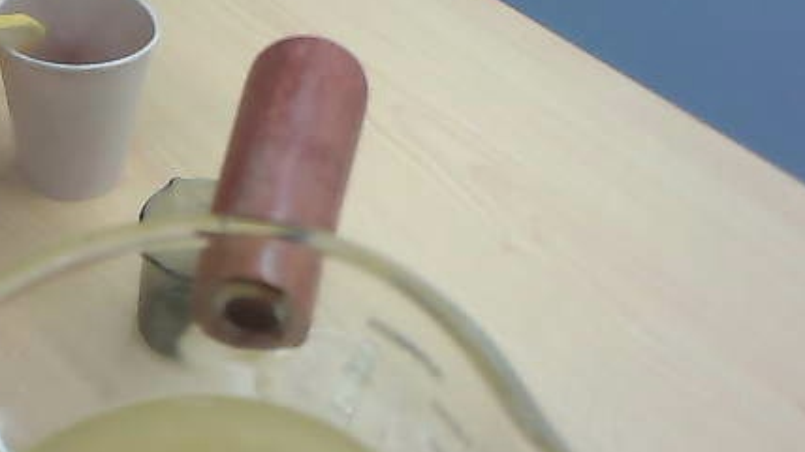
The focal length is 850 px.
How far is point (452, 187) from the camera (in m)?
0.513
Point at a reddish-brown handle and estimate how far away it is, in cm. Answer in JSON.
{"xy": [290, 151], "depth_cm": 10.5}
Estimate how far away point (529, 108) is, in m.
0.595
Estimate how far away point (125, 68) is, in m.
0.390
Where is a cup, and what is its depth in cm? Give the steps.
Pixel: (72, 89)
Opposite edges: (6, 97), (144, 79)
Size in pixels = sqrt((144 - 6)^2 + (97 - 79)^2) = 139 px
True size: about 6.4 cm
Depth = focal length * true size / size in pixels = 850 * 6.4 / 139 = 39.1 cm
